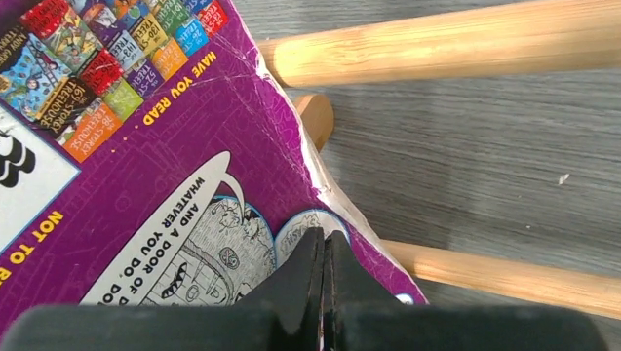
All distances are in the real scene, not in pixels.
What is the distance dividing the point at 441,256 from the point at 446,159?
56 mm

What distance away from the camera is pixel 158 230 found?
11.6cm

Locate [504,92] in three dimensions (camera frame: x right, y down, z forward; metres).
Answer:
(0.095, -0.041, 0.201)

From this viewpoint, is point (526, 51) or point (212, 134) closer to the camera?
point (526, 51)

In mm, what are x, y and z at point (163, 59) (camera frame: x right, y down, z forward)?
(-39, -31, 115)

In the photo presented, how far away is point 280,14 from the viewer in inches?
11.02

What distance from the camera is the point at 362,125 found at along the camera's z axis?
25.1 cm

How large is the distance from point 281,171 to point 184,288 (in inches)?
1.87

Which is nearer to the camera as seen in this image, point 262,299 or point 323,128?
point 262,299

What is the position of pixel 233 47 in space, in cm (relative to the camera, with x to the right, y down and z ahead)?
(-2.3, -3.8, 12.9)

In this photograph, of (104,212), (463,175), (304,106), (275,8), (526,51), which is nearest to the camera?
(526,51)

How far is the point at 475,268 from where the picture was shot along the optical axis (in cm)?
18.0

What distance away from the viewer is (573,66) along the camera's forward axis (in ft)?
0.261

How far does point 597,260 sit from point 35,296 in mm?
212

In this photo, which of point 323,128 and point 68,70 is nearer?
point 68,70

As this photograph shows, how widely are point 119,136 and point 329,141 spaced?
0.168 meters

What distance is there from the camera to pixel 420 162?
23.0 centimetres

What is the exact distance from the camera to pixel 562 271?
0.163 meters

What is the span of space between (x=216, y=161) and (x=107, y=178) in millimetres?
31

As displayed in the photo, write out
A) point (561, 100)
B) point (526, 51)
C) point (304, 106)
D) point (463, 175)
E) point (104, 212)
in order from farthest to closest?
point (304, 106)
point (463, 175)
point (561, 100)
point (104, 212)
point (526, 51)

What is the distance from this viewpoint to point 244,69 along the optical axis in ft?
0.431

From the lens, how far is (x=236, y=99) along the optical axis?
0.130 metres

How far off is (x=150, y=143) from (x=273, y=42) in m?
0.048
